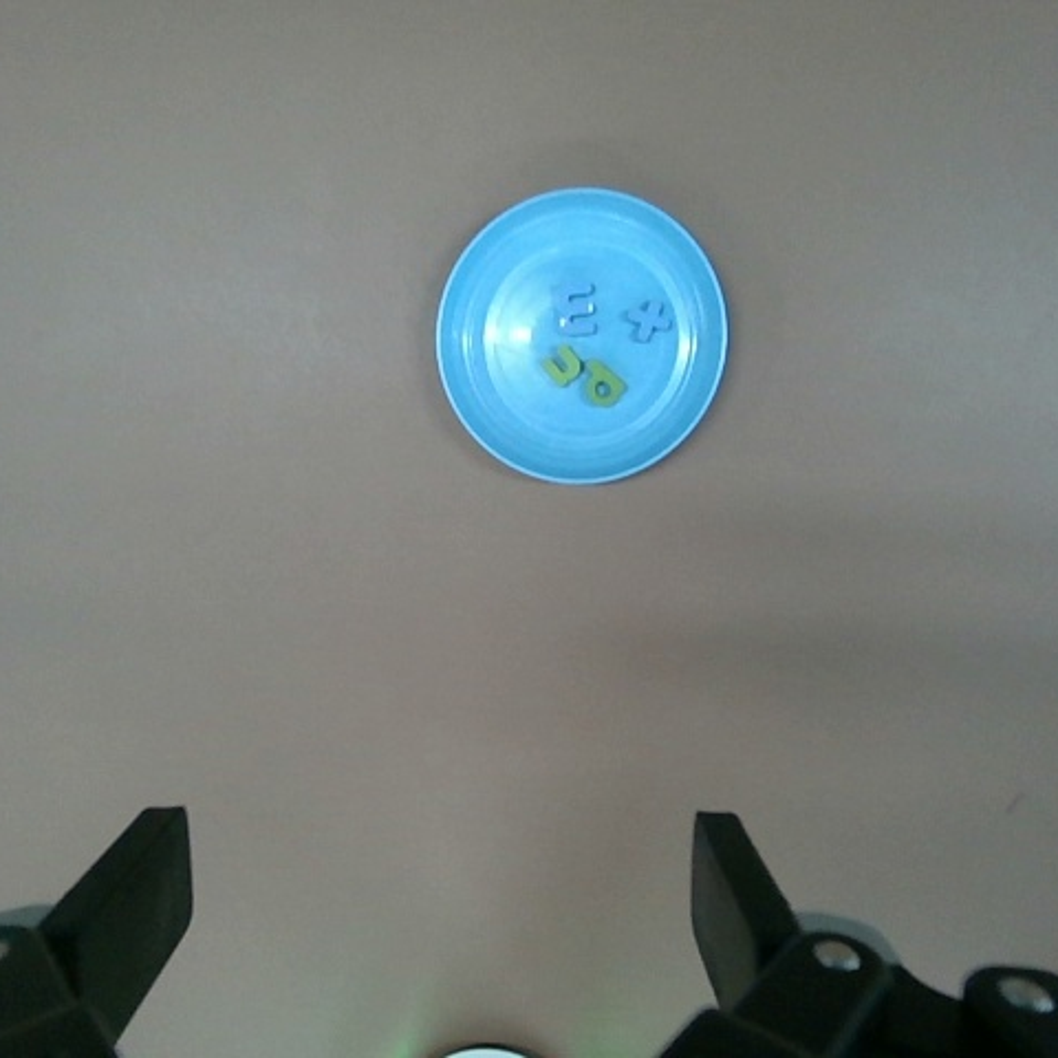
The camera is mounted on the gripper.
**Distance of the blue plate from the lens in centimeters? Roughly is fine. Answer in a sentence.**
It's 60 cm away.

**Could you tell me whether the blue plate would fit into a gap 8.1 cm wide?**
no

